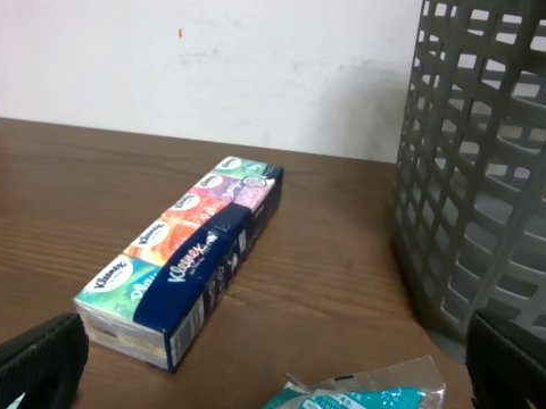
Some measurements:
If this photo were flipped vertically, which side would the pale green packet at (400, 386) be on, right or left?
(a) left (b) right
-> b
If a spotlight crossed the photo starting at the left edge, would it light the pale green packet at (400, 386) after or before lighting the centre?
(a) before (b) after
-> b
